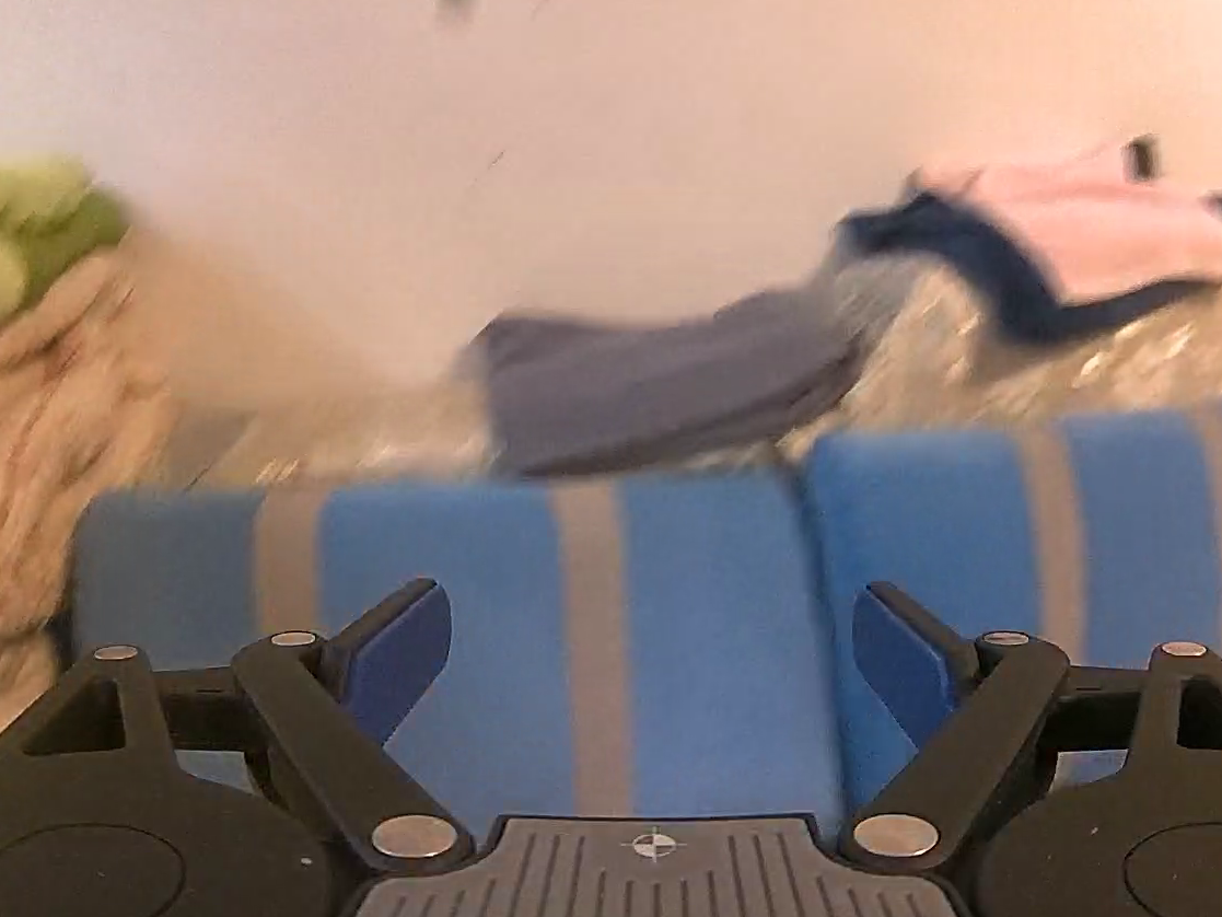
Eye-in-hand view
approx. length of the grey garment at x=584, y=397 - 302 mm
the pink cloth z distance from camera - 633 mm
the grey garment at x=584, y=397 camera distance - 655 mm
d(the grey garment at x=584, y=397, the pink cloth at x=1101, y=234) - 473 mm
